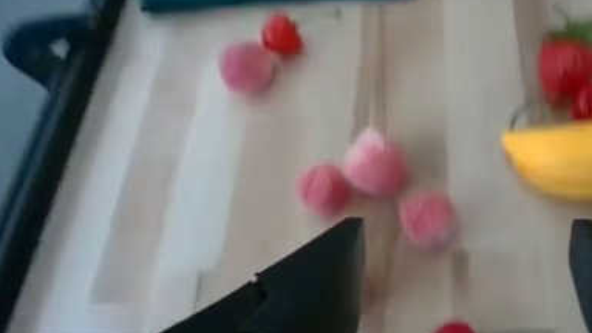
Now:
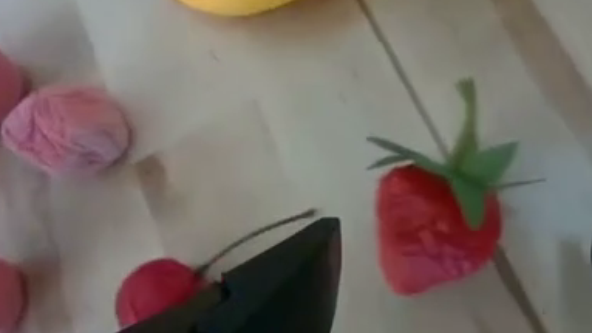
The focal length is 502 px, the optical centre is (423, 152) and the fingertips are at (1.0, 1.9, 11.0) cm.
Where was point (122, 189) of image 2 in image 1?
[440, 262]
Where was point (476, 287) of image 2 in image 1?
out of view
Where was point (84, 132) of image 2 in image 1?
[441, 227]
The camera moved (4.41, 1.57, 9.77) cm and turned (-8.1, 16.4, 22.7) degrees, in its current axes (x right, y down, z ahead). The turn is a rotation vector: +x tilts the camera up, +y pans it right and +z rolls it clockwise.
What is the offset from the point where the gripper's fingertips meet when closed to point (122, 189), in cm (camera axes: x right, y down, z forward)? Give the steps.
In image 1: (440, 262)
Lens distortion: small
With the camera's turn undone = (440, 262) rotated by (8.1, -16.4, -22.7) degrees = (326, 206)
Shift in x = 326 - 122 = 204 px
Pixels from centre = 326 - 423 = -97 px
Depth = (focal length * move right - pixels from centre * move ahead) / shift = (502 * 4.41 - (-97) * 9.77) / 204 = (2213.82 - (-947.69)) / 204 = 3161.51 / 204 = 15.5 cm
Right of the camera = (x - centre x) * depth / focal length = (122 - 423) * 15.5 / 502 = -9.3 cm
Down from the camera = (y - centre y) * depth / focal length = (189 - 152) * 15.5 / 502 = 1.1 cm
Offset = (right, down, depth) - fingertips = (-9.3, 1.1, 15.5) - (1.0, 1.9, 11.0) = (-10.3, -0.8, 4.5) cm
Between the fingers? no
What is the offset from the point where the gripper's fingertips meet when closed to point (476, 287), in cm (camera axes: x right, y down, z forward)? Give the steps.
In image 1: out of view, so can't triangulate
Depth by eye ≈ 13.2 cm
Right of the camera = (x - centre x) * depth / focal length = (476 - 423) * 13.2 / 502 = 1.4 cm
Down from the camera = (y - centre y) * depth / focal length = (287 - 152) * 13.2 / 502 = 3.5 cm
Offset = (right, down, depth) - fingertips = (1.4, 3.5, 13.2) - (1.0, 1.9, 11.0) = (0.4, 1.6, 2.2) cm
Between the fingers? no
